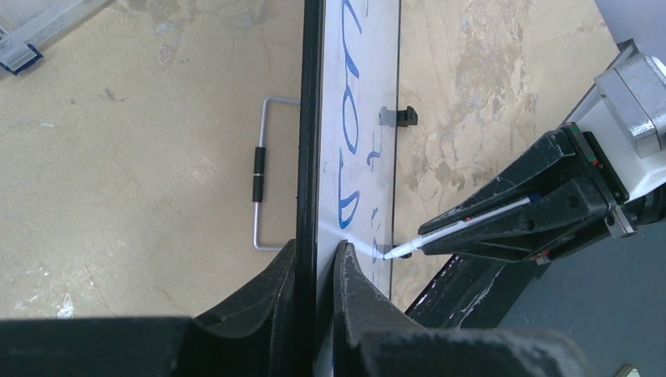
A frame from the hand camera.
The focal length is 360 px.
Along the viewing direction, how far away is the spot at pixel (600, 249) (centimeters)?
54.2 centimeters
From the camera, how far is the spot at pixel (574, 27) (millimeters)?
536 millimeters
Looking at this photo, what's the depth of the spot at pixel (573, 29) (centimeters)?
53.6 centimeters
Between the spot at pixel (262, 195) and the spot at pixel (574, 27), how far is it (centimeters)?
53.5 centimeters
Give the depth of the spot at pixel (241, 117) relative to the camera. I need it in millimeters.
353 millimeters
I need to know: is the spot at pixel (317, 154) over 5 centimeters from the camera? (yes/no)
yes
